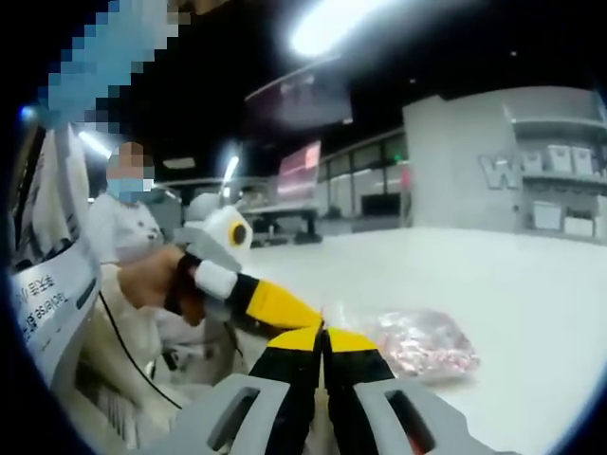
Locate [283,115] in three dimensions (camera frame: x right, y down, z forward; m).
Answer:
(-0.147, -0.535, 0.764)

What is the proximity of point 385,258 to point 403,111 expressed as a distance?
3.286m

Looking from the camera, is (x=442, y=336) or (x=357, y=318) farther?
(x=357, y=318)

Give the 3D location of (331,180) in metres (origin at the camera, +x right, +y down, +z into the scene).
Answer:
(0.380, -1.398, 4.918)

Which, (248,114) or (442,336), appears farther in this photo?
(248,114)

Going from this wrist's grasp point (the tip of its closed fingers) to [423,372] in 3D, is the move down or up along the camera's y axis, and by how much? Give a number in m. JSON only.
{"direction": "down", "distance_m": 0.041}

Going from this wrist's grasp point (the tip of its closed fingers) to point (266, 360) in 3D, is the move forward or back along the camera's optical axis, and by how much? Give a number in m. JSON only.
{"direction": "back", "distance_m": 0.054}

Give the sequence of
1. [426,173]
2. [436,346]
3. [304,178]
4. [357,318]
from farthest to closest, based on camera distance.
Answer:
[426,173]
[304,178]
[357,318]
[436,346]

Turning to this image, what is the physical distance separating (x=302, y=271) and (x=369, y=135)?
4313 millimetres

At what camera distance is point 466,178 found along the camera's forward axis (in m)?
2.106

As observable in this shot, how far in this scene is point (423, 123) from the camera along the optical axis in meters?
2.405

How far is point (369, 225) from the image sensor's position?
2.515 meters

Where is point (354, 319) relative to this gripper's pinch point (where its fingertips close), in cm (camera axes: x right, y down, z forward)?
(2.7, 3.0, 6.3)

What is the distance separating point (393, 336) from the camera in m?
0.155

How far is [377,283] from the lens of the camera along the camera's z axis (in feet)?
0.952

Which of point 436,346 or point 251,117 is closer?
point 436,346

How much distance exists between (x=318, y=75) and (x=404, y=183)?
255.0 cm

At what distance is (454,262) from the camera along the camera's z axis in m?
0.365

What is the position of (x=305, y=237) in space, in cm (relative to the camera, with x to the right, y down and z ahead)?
(-3.5, 0.5, 67.7)

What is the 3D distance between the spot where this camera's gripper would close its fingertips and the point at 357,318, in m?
0.078

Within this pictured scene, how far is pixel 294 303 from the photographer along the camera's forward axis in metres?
0.145

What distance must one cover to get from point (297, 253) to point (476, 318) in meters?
0.437

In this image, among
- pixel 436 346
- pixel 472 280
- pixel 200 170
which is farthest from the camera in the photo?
pixel 200 170

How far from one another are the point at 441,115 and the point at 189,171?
17.868 ft

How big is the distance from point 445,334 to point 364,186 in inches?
171.94

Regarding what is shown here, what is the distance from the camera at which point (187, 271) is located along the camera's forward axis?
0.150 meters

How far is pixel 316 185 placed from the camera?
2.357 feet
